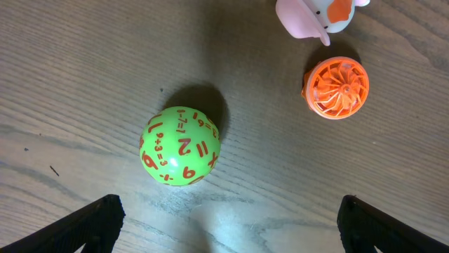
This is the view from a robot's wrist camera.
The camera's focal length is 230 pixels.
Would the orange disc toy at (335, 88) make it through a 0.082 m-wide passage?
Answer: yep
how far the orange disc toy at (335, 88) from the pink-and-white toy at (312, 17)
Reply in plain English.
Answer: Roughly 0.060 m in a straight line.
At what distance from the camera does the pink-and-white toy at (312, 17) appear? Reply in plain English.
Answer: Looks like 0.161 m.
